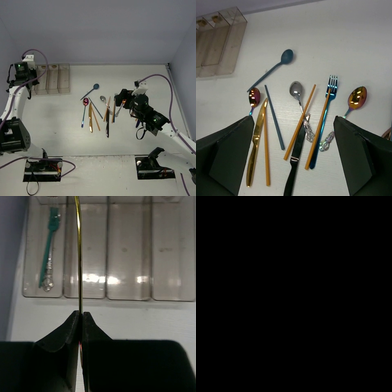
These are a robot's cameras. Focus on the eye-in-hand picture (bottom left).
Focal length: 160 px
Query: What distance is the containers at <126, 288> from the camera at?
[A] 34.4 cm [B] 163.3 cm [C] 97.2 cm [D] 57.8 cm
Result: [A]
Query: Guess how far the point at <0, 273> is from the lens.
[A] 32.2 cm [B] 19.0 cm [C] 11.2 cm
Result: [A]
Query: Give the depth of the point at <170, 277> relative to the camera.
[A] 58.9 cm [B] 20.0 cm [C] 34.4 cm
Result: [C]
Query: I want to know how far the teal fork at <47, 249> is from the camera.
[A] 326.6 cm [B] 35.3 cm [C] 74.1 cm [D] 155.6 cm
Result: [B]
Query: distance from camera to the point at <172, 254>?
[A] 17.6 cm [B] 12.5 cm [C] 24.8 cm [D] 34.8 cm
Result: [D]
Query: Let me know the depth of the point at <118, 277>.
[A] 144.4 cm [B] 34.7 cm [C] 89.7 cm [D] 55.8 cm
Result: [B]
